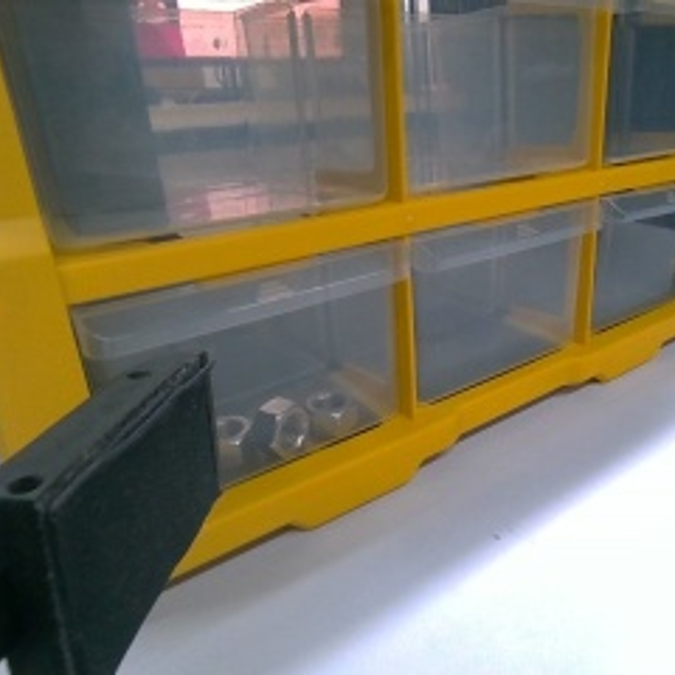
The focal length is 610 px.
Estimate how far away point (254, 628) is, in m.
0.197
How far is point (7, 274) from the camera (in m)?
0.151
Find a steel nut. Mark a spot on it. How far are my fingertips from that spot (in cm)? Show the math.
Where the fingertips would meet: pixel (486, 372), depth ≈ 11.2 cm
Steel nut: pixel (279, 420), depth ≈ 23.1 cm
Ahead = object depth - fingertip depth = 23.1 - 11.2 = 11.9 cm
Right of the fingertips ≈ -6.7 cm
Down from the fingertips ≈ 2.5 cm
Distance = √(ahead² + right² + down²) = √(11.9² + (-6.7)² + 2.5²) = 13.9 cm
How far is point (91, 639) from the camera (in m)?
0.064
